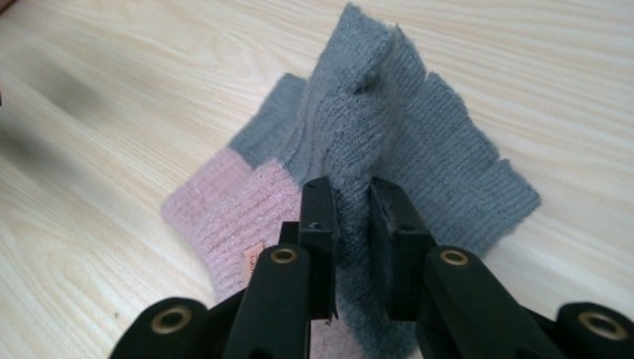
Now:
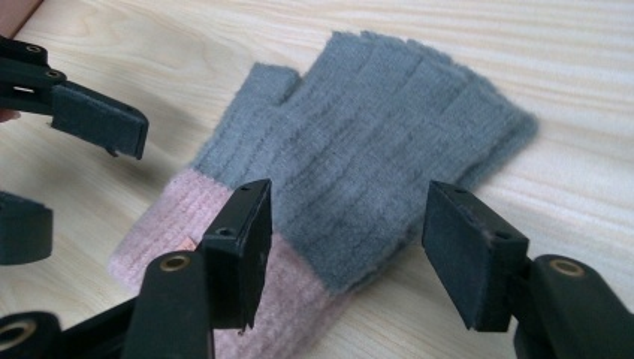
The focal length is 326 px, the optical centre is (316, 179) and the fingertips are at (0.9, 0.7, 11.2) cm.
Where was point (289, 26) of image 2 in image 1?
[292, 34]
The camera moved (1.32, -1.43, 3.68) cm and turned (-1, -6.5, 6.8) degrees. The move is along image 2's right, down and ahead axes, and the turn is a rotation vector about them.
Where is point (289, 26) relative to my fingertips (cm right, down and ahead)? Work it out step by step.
Same point in image 1: (292, 34)
Lens distortion: small
Corrected for the turn = (292, 34) rotated by (1, 6.5, -6.8) degrees = (312, 30)
Parallax in x = 312 - 289 = 23 px
Pixels from centre = 312 - 316 = -4 px
Depth = (focal length × move right - pixels from centre × move ahead) / parallax = (326 × 1.32 - (-4) × 3.68) / 23 = (430.32 - (-14.72)) / 23 = 445.04 / 23 = 19.3 cm
Right of the camera = (x - centre x) × depth / focal length = (289 - 316) × 19.3 / 326 = -1.6 cm
Down from the camera = (y - centre y) × depth / focal length = (26 - 179) × 19.3 / 326 = -9.1 cm
Offset = (right, down, depth) - fingertips = (-1.6, -9.1, 19.3) - (0.9, 0.7, 11.2) = (-2.5, -9.8, 8.1) cm
Between the fingers? no
